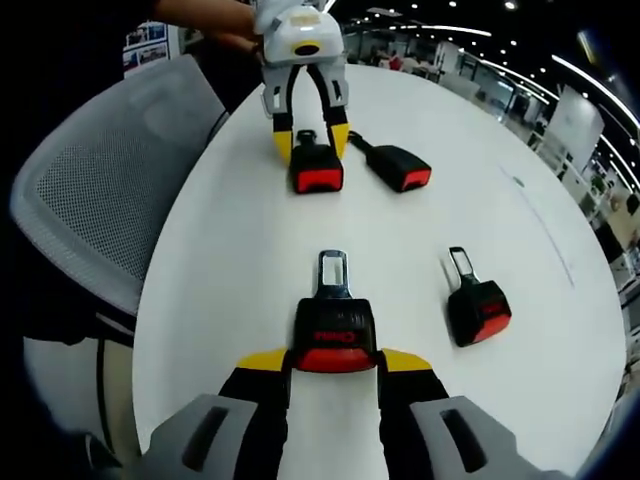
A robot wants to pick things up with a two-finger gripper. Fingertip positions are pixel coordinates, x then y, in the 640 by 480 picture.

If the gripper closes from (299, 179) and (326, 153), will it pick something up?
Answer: No

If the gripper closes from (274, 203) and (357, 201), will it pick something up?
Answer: No

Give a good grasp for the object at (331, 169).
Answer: [[282, 174], [345, 170]]

